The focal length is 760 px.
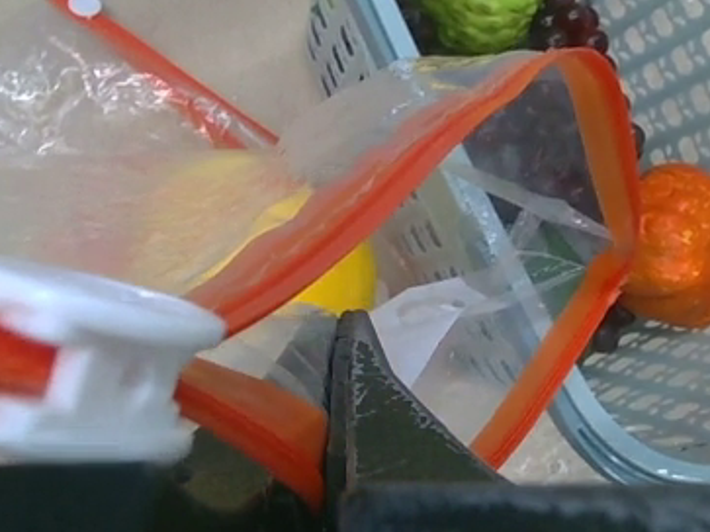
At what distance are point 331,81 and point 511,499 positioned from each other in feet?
1.18

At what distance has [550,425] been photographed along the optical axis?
41.8 centimetres

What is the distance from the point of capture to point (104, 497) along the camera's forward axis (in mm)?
34

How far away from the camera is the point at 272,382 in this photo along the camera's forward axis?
4.09 inches

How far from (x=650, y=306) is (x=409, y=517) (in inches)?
14.22

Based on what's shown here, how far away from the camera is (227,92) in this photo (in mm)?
398

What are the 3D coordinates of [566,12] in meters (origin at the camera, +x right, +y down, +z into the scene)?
(0.109, -0.131, 0.379)

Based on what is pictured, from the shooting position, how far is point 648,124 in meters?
0.42

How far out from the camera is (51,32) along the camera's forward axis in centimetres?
38.0

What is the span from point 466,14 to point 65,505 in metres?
0.36

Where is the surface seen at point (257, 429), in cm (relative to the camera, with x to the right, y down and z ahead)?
(-1.1, 1.8, 8.6)

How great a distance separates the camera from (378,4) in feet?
0.80

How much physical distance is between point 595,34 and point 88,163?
0.869 ft

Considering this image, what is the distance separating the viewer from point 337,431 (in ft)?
0.29

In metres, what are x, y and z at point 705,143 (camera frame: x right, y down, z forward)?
(0.186, -0.065, 0.393)

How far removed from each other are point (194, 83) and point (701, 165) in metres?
0.27

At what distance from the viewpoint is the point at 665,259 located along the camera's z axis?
348 mm
